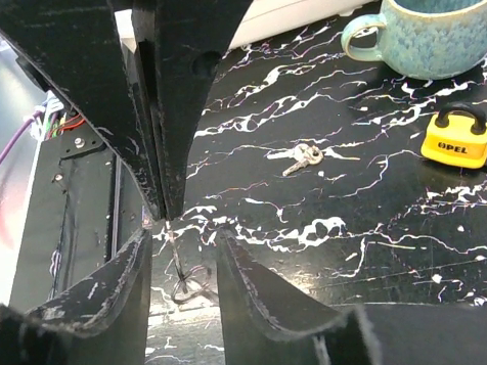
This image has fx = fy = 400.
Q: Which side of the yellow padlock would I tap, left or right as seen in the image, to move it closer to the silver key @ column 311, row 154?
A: right
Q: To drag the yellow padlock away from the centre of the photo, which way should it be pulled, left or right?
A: right
